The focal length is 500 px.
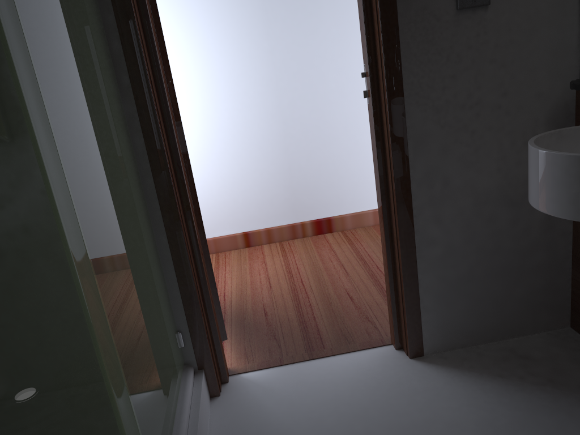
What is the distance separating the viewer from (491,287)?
6.30ft

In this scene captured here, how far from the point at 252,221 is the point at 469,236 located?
5.90 ft

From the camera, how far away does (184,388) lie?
172 cm

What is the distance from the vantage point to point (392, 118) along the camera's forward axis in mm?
1689

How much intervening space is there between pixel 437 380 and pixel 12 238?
4.88 feet

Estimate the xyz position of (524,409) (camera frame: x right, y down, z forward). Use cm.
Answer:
(76, 62, 162)

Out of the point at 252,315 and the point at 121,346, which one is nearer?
the point at 121,346

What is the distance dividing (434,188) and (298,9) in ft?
5.82

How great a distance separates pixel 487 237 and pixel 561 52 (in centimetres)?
67

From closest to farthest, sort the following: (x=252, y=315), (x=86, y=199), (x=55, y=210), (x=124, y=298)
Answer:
1. (x=55, y=210)
2. (x=86, y=199)
3. (x=124, y=298)
4. (x=252, y=315)

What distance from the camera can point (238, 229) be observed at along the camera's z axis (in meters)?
3.40

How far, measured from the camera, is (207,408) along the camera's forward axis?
182cm

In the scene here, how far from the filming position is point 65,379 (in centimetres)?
101

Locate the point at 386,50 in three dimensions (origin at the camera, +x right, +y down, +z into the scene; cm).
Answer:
(31, -54, 162)

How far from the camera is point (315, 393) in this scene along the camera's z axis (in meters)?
1.86

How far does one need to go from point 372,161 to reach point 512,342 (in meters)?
1.67

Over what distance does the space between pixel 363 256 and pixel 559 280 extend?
121cm

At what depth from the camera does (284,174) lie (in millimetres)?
3325

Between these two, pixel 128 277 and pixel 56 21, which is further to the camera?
pixel 128 277

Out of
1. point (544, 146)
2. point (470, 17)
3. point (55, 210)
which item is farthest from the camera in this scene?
point (470, 17)

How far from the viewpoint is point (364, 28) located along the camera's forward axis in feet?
5.49

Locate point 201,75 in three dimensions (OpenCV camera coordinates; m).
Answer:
(-0.55, -0.88, 3.09)

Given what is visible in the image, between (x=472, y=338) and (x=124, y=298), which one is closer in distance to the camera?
(x=124, y=298)
